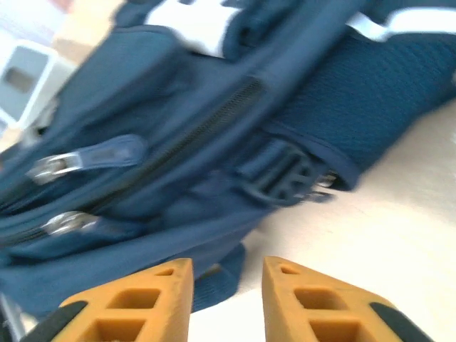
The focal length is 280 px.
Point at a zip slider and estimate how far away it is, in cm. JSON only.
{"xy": [122, 151], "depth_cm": 12.2}
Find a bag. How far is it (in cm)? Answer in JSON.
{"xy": [172, 146], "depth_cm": 13.0}
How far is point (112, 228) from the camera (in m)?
0.135
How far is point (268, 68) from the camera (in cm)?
13.3
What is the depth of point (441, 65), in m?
0.121
